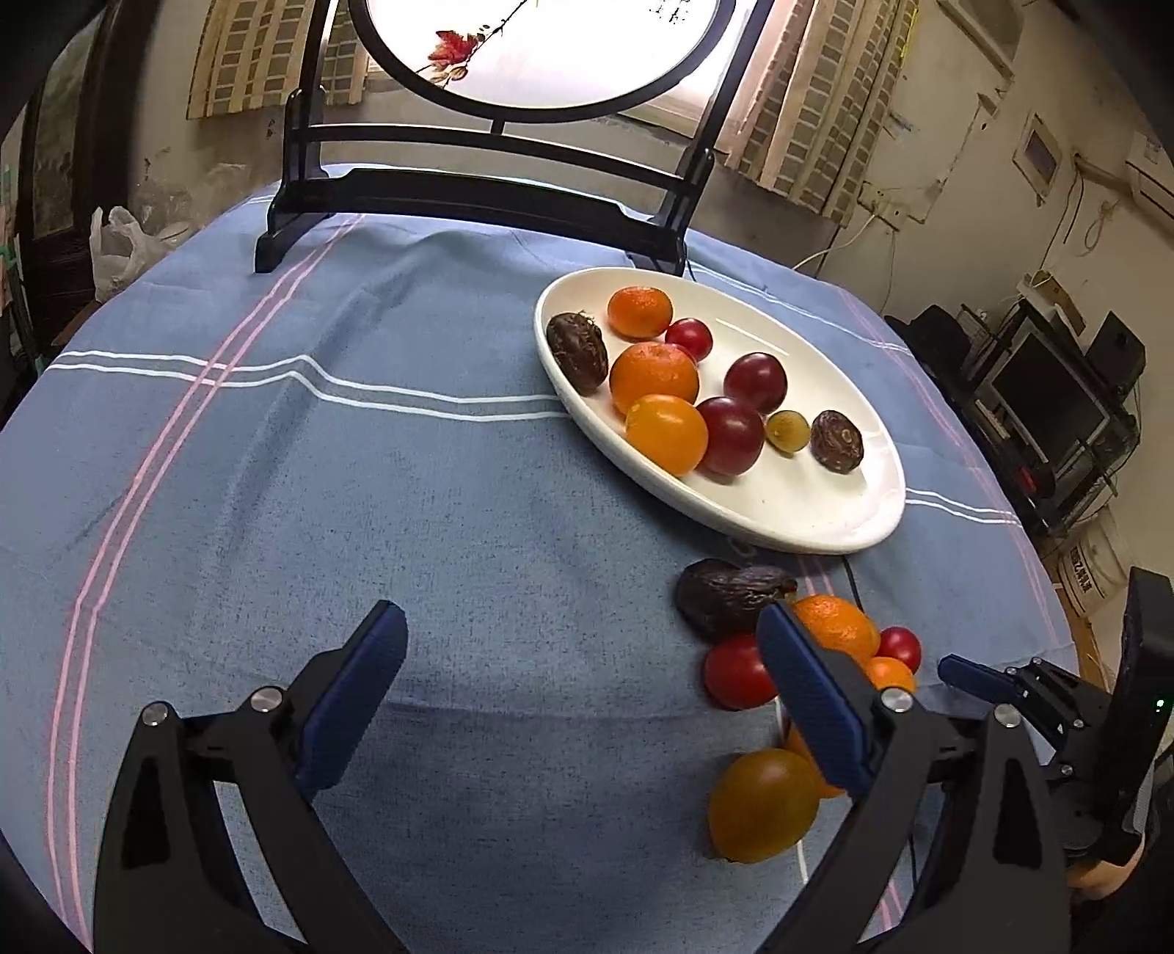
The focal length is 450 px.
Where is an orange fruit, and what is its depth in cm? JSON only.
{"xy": [650, 365], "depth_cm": 21.1}
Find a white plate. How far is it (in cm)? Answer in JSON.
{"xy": [784, 505], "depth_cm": 22.6}
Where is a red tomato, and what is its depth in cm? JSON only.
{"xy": [735, 674], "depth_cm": 14.1}
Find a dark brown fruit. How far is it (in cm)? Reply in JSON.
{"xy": [572, 336], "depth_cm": 21.6}
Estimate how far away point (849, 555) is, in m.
0.222
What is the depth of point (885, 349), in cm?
50.7
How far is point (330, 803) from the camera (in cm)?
9.3
